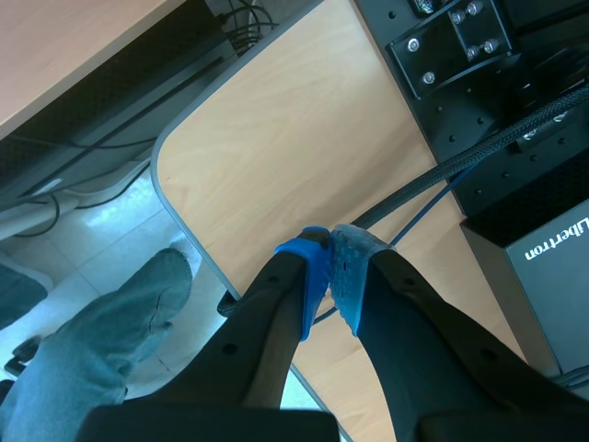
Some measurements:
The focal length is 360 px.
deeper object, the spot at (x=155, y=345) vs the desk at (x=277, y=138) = spot at (x=155, y=345)
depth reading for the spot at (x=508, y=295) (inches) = 13.8
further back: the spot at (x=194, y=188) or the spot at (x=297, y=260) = spot at (x=194, y=188)
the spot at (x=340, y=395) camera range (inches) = 16.7
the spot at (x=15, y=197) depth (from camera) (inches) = 22.7
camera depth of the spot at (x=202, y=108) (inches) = 12.8
